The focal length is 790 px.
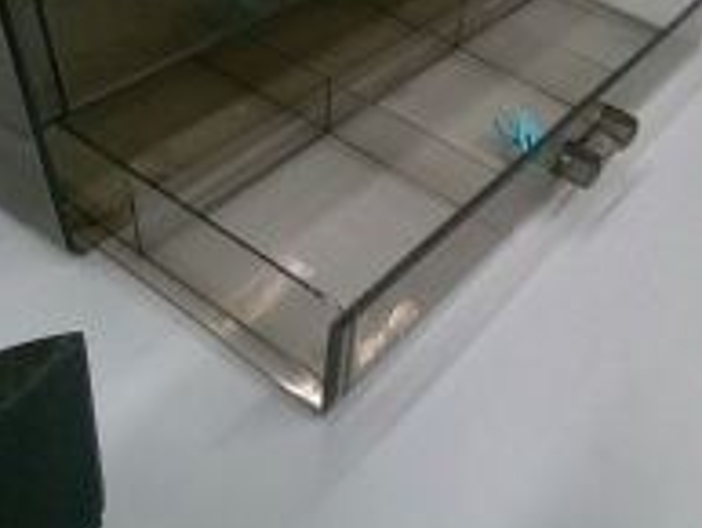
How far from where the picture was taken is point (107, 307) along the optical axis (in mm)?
194

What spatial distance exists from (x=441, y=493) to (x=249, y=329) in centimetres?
5.8

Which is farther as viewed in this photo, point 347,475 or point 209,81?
point 209,81

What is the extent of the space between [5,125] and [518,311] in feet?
0.424

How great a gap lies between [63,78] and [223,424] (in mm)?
82

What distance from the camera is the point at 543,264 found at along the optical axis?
0.214 meters

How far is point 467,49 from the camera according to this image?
0.943 ft

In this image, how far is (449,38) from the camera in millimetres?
291

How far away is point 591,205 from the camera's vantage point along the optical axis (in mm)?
232

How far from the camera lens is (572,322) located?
7.86 inches

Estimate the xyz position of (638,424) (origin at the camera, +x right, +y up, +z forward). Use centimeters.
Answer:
(6.7, -3.7, 17.8)

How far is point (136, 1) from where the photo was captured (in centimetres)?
18.3

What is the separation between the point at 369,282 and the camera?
20.5cm

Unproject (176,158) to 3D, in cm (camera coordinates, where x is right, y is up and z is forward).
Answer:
(-4.9, 3.0, 23.2)

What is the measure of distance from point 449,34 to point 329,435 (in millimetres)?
175

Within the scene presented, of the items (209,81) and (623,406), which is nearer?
(623,406)

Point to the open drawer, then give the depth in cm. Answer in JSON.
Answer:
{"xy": [369, 162], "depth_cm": 23.9}

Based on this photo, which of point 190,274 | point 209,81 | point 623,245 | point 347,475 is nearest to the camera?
point 347,475
